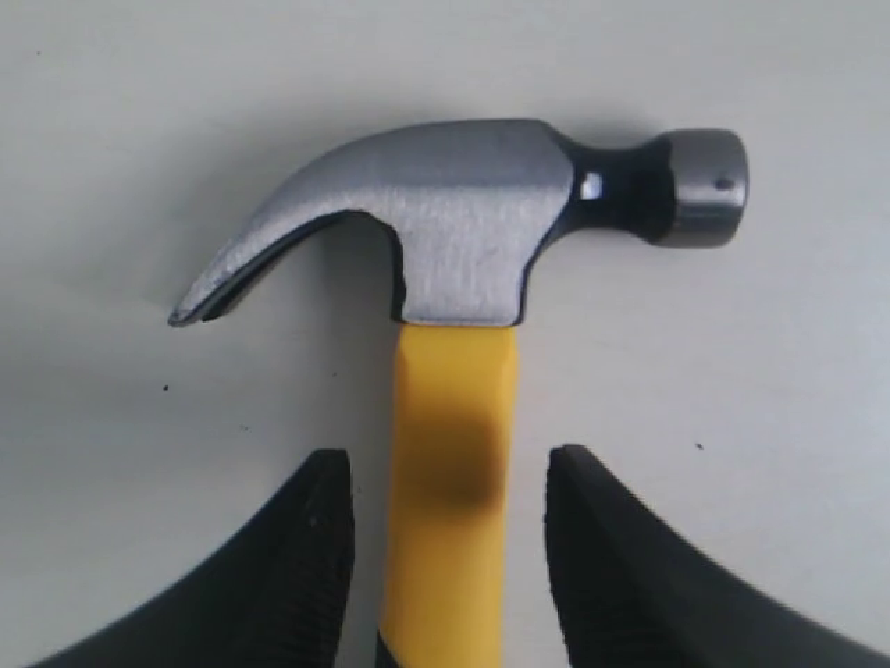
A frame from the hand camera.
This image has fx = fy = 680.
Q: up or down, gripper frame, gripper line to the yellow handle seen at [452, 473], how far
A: 0.1cm up
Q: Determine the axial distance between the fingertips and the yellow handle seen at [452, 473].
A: approx. 0.7cm
